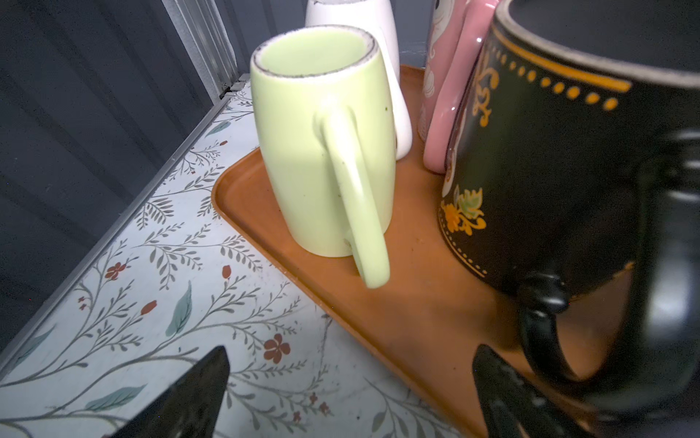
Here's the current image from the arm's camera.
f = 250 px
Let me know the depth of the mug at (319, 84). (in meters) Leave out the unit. 0.092
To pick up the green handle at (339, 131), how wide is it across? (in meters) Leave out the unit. 0.012
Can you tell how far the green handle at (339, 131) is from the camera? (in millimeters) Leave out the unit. 96
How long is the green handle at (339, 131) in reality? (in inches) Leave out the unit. 3.0
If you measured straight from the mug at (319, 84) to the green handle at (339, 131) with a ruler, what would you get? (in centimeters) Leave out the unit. 1.7
